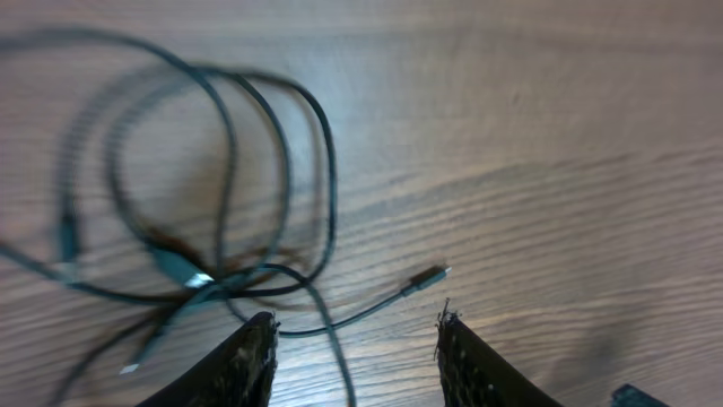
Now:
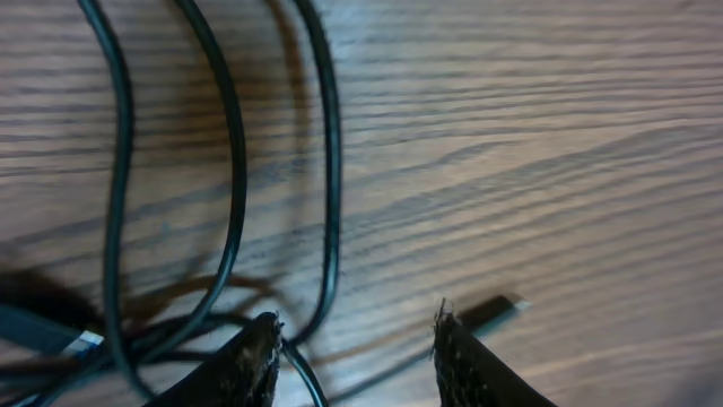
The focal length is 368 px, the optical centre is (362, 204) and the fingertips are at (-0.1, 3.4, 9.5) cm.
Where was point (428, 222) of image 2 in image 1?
[387, 217]
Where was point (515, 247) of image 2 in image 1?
[442, 234]
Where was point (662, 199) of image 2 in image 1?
[533, 206]
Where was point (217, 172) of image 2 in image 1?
[273, 188]
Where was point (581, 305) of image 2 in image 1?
[493, 277]
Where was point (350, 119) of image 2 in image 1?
[340, 161]
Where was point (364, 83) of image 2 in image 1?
[347, 143]
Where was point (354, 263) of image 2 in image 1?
[345, 241]
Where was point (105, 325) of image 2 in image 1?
[211, 272]
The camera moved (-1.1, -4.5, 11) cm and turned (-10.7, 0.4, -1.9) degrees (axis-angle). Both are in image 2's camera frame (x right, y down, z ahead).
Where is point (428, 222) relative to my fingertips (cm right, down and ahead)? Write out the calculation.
Same point in image 1: (387, 217)
Lens distortion: small
Corrected for the turn = (387, 217) rotated by (10.7, -0.4, 1.9) degrees = (385, 149)
Disparity in y = 149 − 222 = -73 px
Pixels from centre = 149 − 204 = -55 px
Depth = (focal length × move down − pixels from centre × move ahead) / disparity = (368 × (-4.5) − (-55) × 11) / (-73) = (-1656 − (-605)) / (-73) = -1051 / (-73) = 14.4 cm
Right of the camera = (x − centre x) × depth / focal length = (428 − 362) × 14.4 / 368 = 2.6 cm
Down from the camera = (y − centre y) × depth / focal length = (222 − 204) × 14.4 / 368 = 0.7 cm
Offset = (right, down, depth) − fingertips = (2.6, 0.7, 14.4) − (-0.1, 3.4, 9.5) = (2.7, -2.7, 4.9) cm
Between the fingers? no
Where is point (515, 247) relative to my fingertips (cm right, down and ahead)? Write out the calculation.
Same point in image 1: (442, 234)
Lens distortion: small
Corrected for the turn = (442, 234) rotated by (10.7, -0.4, 1.9) degrees = (440, 168)
Disparity in y = 168 − 247 = -79 px
Pixels from centre = 168 − 204 = -36 px
Depth = (focal length × move down − pixels from centre × move ahead) / disparity = (368 × (-4.5) − (-36) × 11) / (-79) = (-1656 − (-396)) / (-79) = -1260 / (-79) = 15.9 cm
Right of the camera = (x − centre x) × depth / focal length = (515 − 362) × 15.9 / 368 = 6.6 cm
Down from the camera = (y − centre y) × depth / focal length = (247 − 204) × 15.9 / 368 = 1.9 cm
Offset = (right, down, depth) − fingertips = (6.6, 1.9, 15.9) − (-0.1, 3.4, 9.5) = (6.7, -1.5, 6.4) cm
Between the fingers? no
